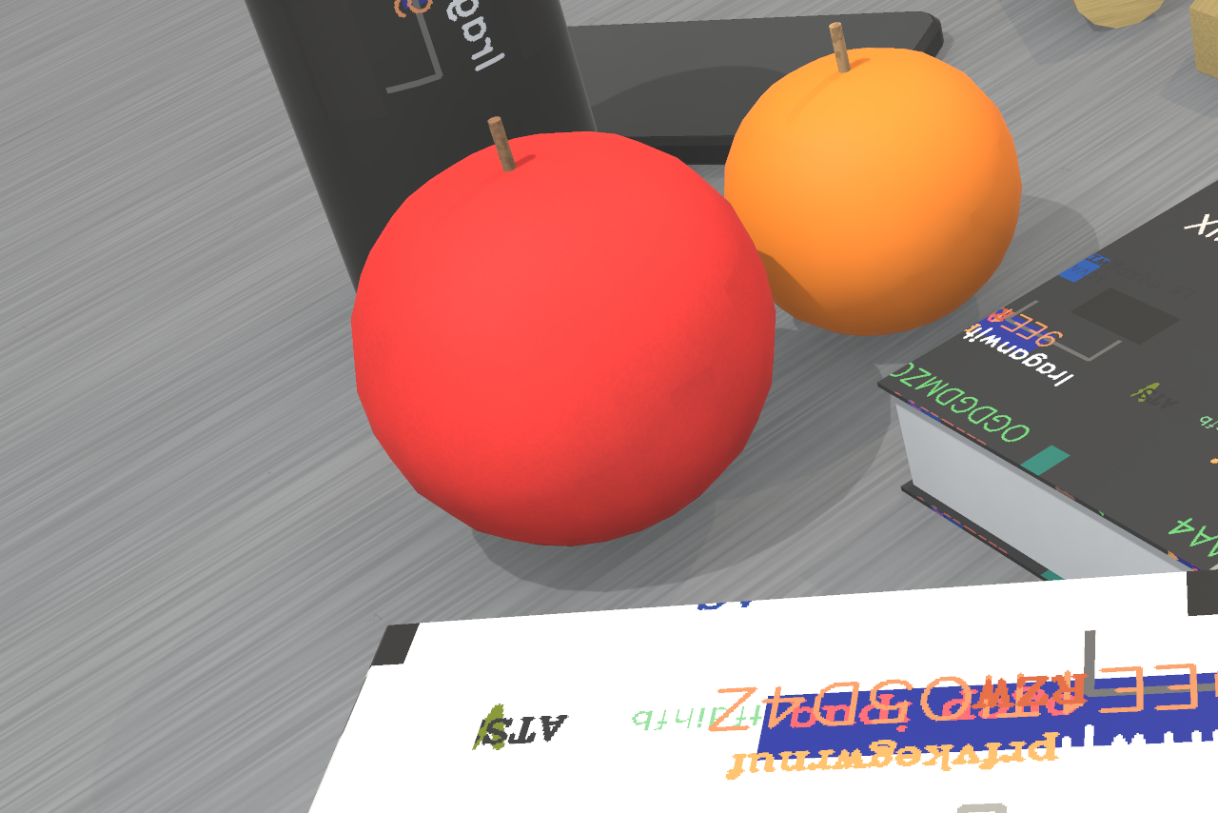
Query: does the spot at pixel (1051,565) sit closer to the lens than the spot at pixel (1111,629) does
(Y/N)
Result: N.
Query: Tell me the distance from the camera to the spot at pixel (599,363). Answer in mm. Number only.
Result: 363
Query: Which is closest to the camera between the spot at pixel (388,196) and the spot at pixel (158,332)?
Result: spot at pixel (388,196)
